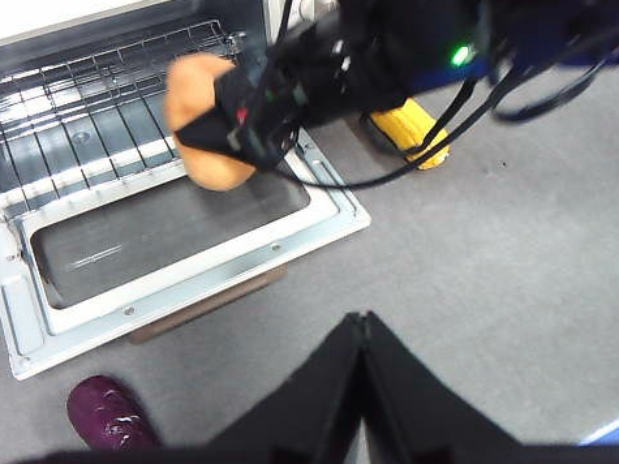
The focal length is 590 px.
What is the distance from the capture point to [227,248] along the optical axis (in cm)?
50.3

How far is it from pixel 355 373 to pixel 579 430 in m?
0.414

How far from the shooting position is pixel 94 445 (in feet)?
1.390

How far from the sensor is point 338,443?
0.095 m

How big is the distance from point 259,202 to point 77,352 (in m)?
0.208

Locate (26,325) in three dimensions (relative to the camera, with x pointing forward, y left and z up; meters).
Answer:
(0.457, 0.206, -0.068)

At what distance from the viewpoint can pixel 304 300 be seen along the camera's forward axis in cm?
51.7

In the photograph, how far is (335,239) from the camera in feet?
1.657

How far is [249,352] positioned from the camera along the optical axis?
492 millimetres

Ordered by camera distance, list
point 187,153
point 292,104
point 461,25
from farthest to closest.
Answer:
1. point 187,153
2. point 292,104
3. point 461,25

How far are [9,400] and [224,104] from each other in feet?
0.951

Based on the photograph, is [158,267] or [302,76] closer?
[302,76]

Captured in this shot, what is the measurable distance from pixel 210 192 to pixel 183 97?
0.198 metres

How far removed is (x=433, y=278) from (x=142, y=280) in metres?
0.246

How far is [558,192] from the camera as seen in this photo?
1.887 ft

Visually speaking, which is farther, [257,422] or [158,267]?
[158,267]

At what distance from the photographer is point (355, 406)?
11.0 cm

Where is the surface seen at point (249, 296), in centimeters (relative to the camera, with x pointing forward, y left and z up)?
(52.1, 5.1, -5.6)

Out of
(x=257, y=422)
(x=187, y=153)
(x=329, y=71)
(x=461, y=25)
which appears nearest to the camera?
(x=257, y=422)

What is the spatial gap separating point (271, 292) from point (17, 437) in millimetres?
214

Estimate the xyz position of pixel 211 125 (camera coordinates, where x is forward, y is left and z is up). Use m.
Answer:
(0.382, 0.062, 0.068)

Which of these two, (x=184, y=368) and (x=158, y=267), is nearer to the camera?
(x=184, y=368)

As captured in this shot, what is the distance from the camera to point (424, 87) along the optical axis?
317mm
